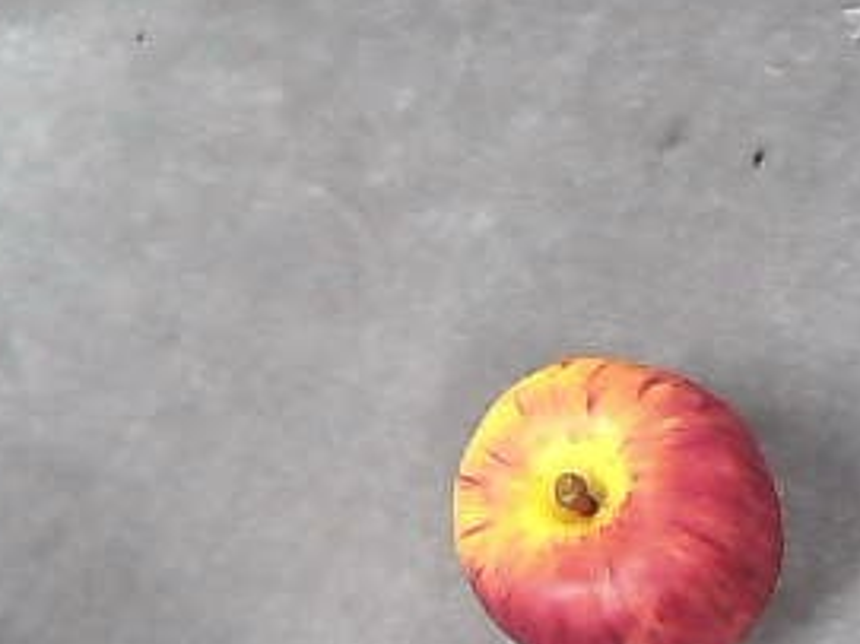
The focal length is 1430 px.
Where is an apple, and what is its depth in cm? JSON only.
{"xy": [620, 521], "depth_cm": 29.7}
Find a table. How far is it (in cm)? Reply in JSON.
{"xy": [36, 233], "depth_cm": 47.4}
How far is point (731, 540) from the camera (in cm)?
29.2
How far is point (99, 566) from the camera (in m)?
0.416
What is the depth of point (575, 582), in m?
0.298
